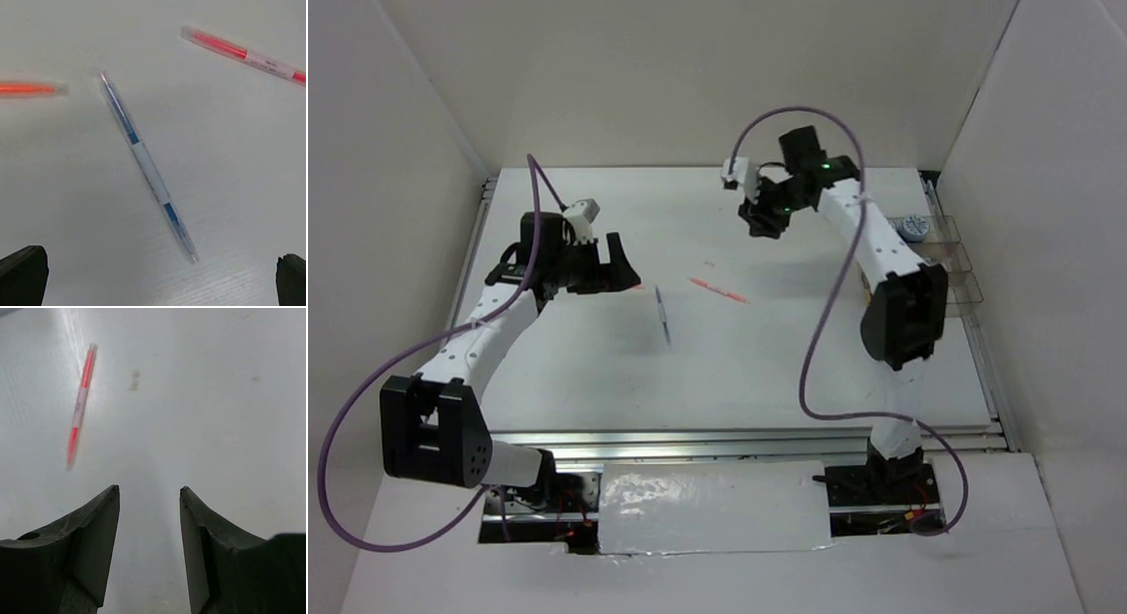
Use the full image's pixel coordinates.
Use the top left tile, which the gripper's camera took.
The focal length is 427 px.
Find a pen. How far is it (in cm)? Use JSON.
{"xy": [147, 164], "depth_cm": 30.4}
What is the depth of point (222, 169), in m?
0.334
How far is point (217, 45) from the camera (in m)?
0.324
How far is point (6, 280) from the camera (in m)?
0.117
